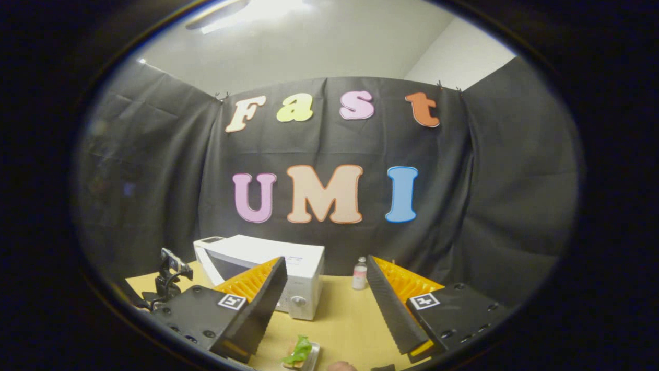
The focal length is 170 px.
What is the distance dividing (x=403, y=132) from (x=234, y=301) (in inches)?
35.44

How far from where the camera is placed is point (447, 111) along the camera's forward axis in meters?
0.693

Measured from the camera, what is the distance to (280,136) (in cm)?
83.8

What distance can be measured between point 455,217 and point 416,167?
0.371m

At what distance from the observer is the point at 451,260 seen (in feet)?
2.189

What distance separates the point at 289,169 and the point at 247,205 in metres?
0.319

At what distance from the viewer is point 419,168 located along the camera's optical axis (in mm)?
735

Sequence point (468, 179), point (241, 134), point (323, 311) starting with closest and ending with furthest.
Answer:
point (323, 311) → point (468, 179) → point (241, 134)

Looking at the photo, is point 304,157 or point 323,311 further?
point 304,157

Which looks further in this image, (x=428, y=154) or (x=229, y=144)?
(x=229, y=144)

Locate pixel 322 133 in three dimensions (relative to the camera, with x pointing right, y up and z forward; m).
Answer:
(-0.036, 0.299, 0.810)

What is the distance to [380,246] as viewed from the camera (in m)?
0.735

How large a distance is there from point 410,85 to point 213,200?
1454mm

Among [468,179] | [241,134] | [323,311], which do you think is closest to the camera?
[323,311]

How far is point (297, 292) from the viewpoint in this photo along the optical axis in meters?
0.365

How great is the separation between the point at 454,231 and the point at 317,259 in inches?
28.61

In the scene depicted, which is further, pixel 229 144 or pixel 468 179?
pixel 229 144

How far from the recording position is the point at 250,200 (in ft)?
2.698

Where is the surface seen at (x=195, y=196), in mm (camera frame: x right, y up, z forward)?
(-867, -77, 823)

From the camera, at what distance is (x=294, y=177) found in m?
0.800

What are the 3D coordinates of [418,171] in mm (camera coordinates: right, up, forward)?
(436, 79, 735)

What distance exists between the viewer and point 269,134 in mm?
846

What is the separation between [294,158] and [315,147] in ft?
0.403
